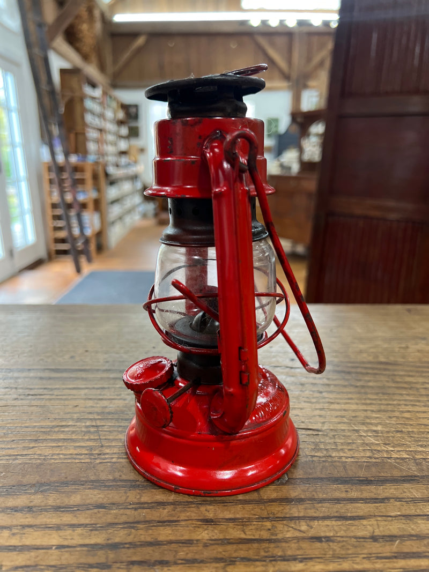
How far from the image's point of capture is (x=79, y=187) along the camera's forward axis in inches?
146

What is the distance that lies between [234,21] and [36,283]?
5361 millimetres

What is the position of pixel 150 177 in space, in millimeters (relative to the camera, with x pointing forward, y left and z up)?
(7305, 1188, 2035)

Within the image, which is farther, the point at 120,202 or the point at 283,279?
the point at 120,202

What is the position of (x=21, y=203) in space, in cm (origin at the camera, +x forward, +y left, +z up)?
(326, 161, 69)

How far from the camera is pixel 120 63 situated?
6355 mm

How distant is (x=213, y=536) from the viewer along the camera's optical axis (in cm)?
35

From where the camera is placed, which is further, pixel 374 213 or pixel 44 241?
pixel 44 241

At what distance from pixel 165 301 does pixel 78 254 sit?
3138 millimetres

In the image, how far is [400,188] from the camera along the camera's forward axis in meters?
1.54

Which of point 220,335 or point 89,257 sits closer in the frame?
point 220,335

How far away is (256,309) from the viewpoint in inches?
20.4

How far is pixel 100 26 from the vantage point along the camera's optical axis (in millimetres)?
5898

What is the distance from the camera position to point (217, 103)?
1.21 ft

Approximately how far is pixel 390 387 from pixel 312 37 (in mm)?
7047

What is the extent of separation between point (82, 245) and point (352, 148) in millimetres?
2766

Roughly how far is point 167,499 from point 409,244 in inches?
57.3

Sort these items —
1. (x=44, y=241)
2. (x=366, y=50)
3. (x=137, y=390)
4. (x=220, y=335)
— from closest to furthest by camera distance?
1. (x=220, y=335)
2. (x=137, y=390)
3. (x=366, y=50)
4. (x=44, y=241)

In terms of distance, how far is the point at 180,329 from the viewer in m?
0.48

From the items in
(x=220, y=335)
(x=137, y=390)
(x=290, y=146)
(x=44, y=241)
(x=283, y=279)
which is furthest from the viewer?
(x=290, y=146)

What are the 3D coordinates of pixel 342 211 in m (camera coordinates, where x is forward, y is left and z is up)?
(1.68, -0.55, 0.32)

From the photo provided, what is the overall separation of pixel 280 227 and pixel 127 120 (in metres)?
4.81

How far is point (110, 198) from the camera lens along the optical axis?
4512 millimetres
